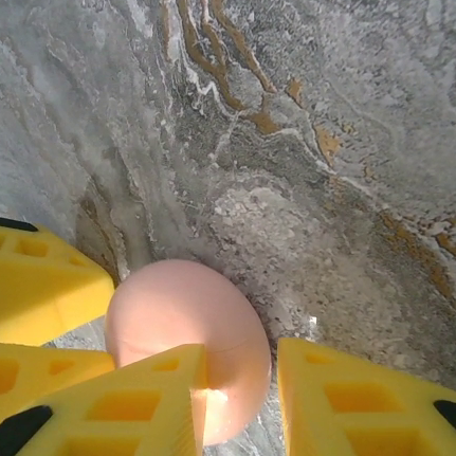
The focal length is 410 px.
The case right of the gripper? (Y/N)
N
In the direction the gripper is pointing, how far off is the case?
Approximately 0.8 centimetres
